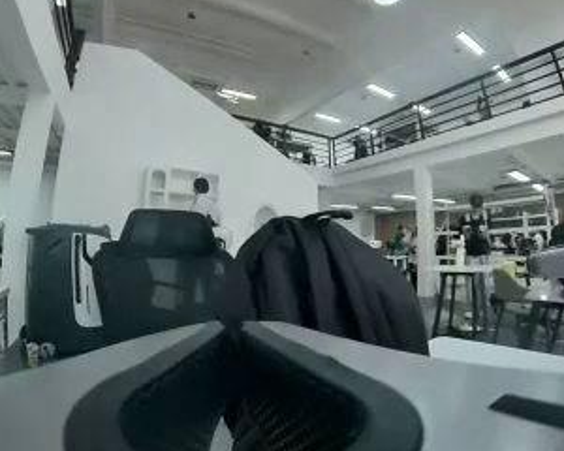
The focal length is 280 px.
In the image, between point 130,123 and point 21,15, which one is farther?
point 130,123

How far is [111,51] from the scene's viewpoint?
9.340 ft

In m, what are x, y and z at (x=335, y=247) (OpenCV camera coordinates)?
(0.067, 0.027, 0.360)

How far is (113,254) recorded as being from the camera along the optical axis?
811 mm

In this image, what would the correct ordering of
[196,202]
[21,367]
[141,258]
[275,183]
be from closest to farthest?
1. [141,258]
2. [21,367]
3. [196,202]
4. [275,183]

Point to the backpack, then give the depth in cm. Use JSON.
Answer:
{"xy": [331, 280], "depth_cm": 34.8}

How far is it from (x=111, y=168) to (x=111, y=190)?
10.81 inches

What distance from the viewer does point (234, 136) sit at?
3.81m

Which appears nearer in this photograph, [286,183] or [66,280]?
[66,280]

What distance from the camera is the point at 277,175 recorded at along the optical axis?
419.2 centimetres

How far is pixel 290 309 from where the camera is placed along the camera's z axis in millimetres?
327

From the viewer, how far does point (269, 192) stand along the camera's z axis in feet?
13.47

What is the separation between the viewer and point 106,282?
0.77 m

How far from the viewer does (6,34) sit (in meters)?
1.07

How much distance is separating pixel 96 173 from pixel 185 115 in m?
1.39

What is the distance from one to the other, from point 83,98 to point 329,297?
12.263 feet

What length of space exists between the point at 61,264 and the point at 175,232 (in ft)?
4.77

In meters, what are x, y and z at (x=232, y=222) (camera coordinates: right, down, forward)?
(-0.655, -0.031, 3.728)
